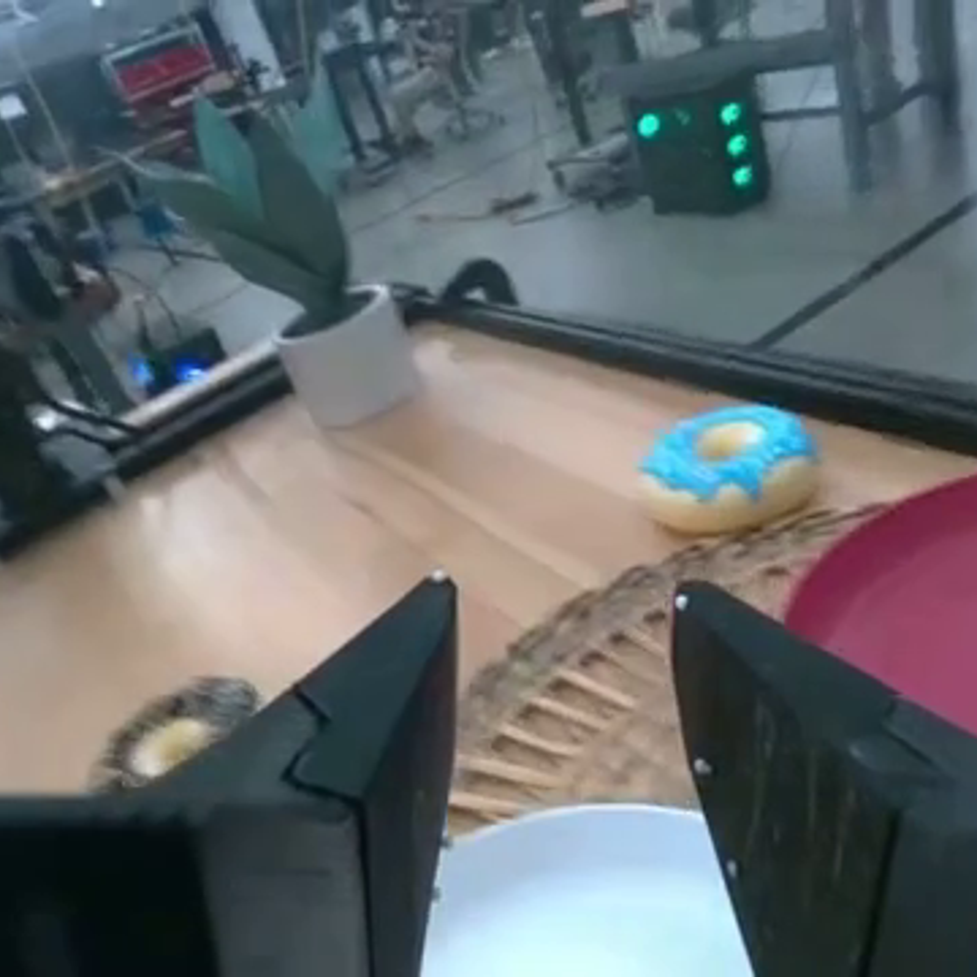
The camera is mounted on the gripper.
Measured from the gripper fingertips, where does the donut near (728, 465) sit? Use cm and the camera axes x right, y down, z forward, and give x, y, z.

[9.6, -2.8, 28.7]

